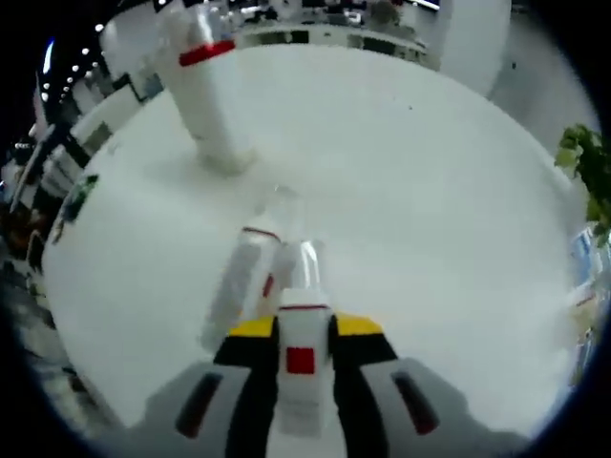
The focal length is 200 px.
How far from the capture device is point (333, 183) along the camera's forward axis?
0.580 feet

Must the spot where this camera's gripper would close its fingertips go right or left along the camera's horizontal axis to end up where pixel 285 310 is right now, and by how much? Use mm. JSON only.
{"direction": "left", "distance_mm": 22}

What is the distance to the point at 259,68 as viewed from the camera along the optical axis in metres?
0.382

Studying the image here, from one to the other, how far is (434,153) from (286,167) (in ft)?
0.615

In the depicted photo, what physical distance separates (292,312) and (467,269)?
155mm

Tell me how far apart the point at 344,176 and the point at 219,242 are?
0.411 feet

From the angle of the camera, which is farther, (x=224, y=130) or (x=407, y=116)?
(x=407, y=116)

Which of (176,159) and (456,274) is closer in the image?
(456,274)

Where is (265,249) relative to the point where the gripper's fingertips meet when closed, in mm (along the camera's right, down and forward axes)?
(-37, -41, 0)

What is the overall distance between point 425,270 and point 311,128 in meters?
0.197

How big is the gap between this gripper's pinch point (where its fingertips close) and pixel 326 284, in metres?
0.017

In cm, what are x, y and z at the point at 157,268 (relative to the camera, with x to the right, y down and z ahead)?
(-13.2, 3.7, 13.9)

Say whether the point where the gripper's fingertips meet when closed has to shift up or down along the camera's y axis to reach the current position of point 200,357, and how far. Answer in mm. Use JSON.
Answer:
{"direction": "down", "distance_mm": 38}

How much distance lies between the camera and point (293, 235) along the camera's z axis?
152mm

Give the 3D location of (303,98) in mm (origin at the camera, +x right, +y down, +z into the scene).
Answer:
(-4, -200, 265)

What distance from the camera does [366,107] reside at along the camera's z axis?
252 mm

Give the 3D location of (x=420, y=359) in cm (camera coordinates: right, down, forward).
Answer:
(8.2, 9.5, 10.2)

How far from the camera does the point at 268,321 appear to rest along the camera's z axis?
0.094 meters

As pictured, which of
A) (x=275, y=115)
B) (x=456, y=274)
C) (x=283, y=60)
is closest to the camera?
(x=456, y=274)

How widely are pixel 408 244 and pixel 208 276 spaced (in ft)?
0.522

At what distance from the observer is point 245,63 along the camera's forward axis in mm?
430

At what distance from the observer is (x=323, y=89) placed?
0.286m

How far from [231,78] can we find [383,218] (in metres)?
0.166

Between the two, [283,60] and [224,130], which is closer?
[224,130]

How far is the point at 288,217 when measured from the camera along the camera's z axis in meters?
0.161

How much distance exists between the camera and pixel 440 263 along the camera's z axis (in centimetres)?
13.7

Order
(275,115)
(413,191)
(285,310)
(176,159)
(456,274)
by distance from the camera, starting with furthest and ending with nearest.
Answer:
(275,115)
(176,159)
(413,191)
(456,274)
(285,310)
